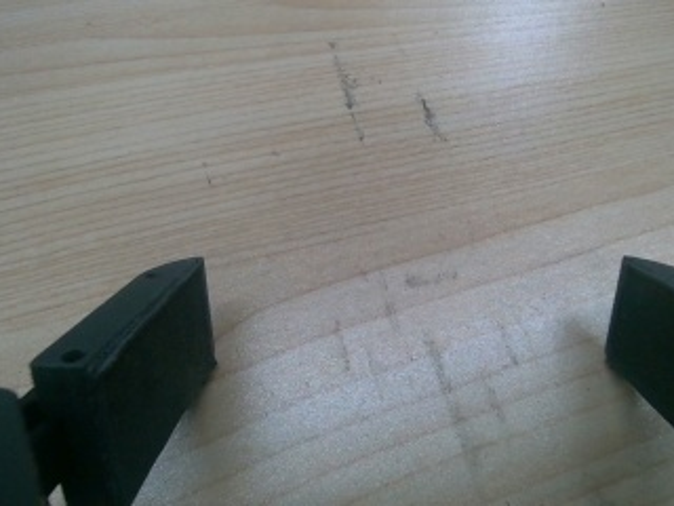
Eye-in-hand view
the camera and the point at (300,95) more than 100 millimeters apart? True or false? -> true
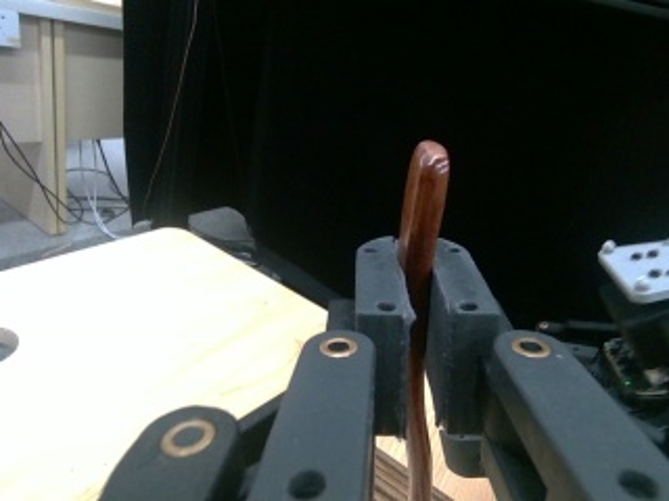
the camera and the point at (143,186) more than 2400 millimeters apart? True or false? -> false
